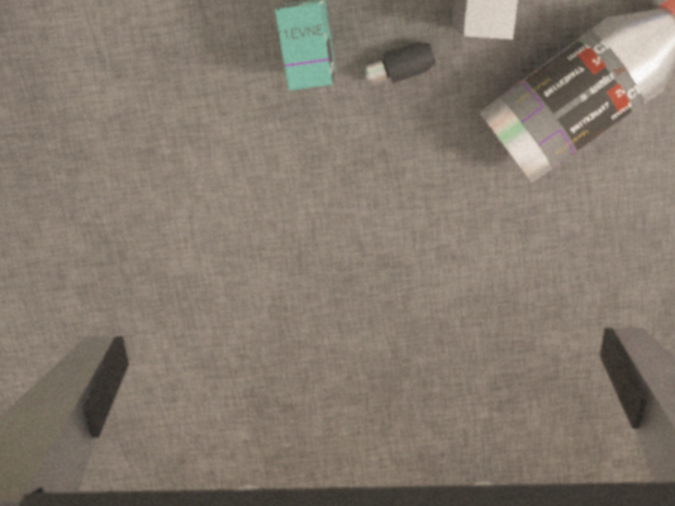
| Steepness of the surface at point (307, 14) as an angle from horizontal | 0° |
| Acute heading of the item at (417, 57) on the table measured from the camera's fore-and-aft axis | 65° |
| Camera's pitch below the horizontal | 68° |
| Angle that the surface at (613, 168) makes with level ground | 0° |
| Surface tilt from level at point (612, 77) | 10° |
